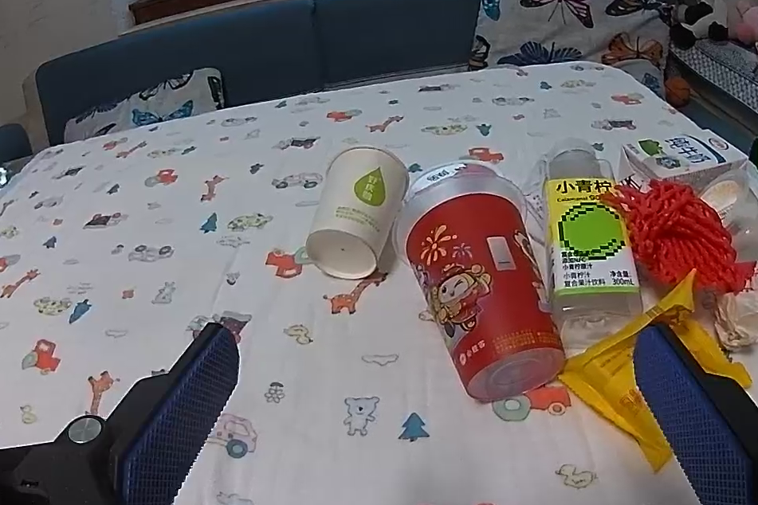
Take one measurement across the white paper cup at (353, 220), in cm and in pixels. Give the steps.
Actual size: about 10.4 cm
Edge pixels: (335, 278), (377, 147)
Size in pixels = sqrt((377 - 335)^2 + (278 - 147)^2) = 138 px
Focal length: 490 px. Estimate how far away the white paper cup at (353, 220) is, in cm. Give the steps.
Distance from the camera = focal length * actual size / size in pixels = 490 * 10.4 / 138 = 36.9 cm
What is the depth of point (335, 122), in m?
0.607
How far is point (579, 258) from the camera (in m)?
0.283
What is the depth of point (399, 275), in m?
0.355
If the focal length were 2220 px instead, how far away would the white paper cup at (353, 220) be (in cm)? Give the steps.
Distance from the camera = focal length * actual size / size in pixels = 2220 * 10.4 / 138 = 167.3 cm
